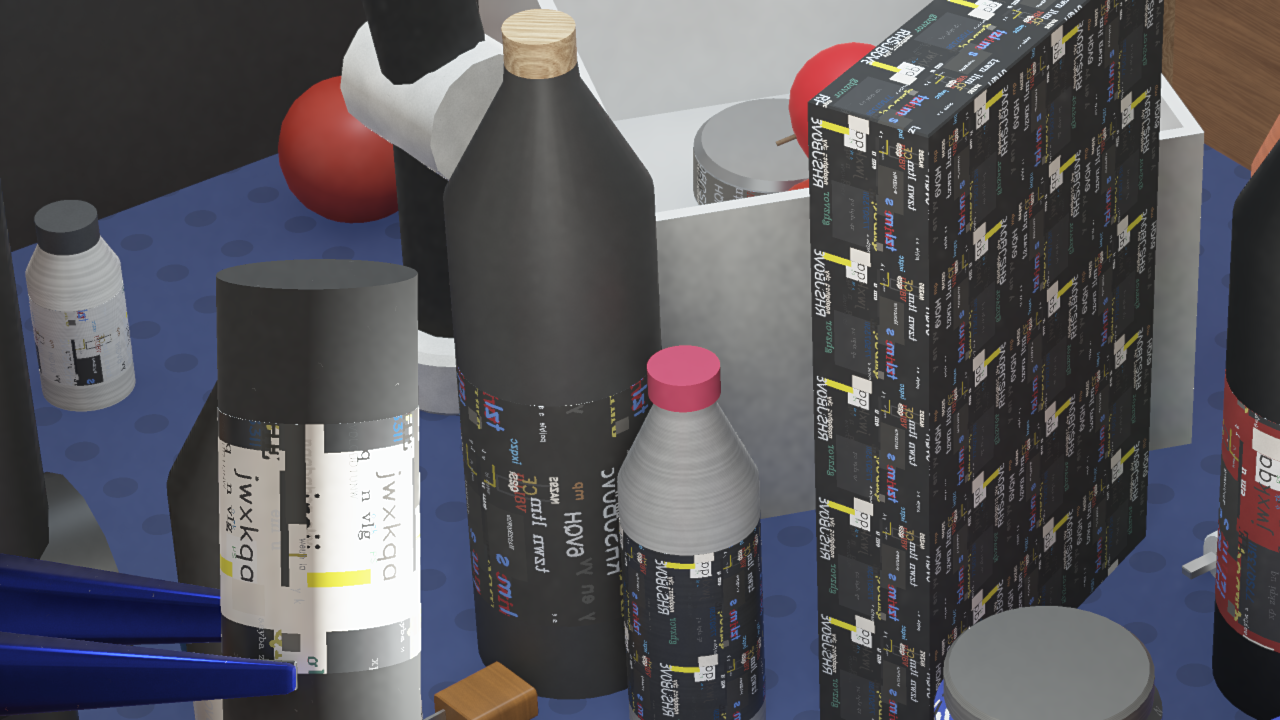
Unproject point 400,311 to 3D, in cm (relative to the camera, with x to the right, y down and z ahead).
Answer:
(-7.1, -1.4, 121.4)

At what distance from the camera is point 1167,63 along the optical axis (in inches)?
135.97

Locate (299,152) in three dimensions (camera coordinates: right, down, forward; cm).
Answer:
(-17.4, -10.6, 210.5)

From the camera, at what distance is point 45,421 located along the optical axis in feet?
6.563

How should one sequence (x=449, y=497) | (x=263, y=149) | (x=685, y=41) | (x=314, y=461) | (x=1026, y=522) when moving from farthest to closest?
1. (x=263, y=149)
2. (x=685, y=41)
3. (x=449, y=497)
4. (x=1026, y=522)
5. (x=314, y=461)

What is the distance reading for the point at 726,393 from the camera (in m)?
1.866

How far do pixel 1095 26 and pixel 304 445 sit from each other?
0.577 m

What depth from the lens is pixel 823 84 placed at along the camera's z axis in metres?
1.965

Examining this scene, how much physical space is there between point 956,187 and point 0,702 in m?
0.541

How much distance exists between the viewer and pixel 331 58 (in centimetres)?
242.0

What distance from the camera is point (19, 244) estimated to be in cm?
234.8

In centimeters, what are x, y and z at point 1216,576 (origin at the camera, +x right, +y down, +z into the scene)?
(24.8, 9.3, 177.2)

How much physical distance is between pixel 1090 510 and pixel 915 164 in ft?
0.930

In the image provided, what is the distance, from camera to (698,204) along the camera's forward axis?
2.111m

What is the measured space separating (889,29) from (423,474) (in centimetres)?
43.2

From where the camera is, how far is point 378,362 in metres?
1.209

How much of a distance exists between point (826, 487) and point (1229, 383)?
0.173 m

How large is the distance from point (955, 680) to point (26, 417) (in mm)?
368

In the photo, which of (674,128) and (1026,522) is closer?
(1026,522)

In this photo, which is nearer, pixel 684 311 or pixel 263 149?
pixel 684 311

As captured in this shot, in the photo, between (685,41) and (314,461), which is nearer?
(314,461)

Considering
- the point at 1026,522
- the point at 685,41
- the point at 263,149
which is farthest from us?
the point at 263,149

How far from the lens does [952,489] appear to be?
1694 millimetres
